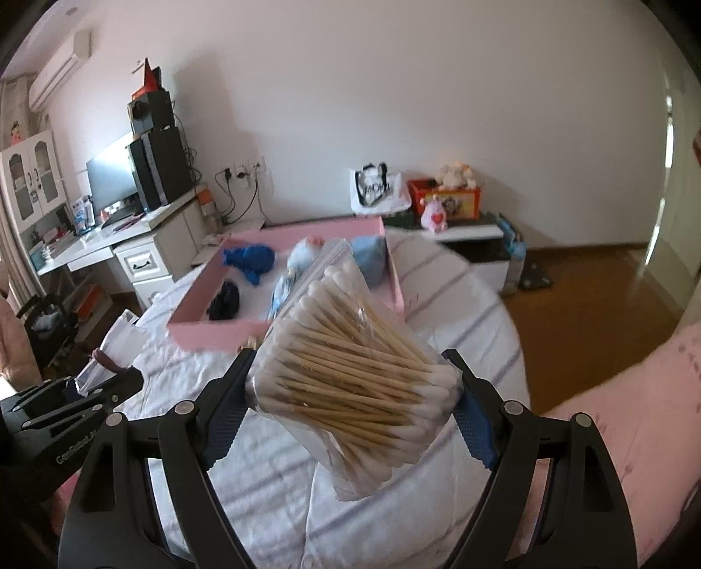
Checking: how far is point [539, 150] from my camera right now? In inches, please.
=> Approximately 48.5 in.
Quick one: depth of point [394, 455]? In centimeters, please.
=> Approximately 8.2 cm.
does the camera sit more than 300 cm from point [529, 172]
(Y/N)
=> N
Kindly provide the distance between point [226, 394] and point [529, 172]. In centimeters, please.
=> Best guess: 187.9 cm.
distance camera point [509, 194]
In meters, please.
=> Looks like 1.427 m.
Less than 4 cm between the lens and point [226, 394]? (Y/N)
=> N
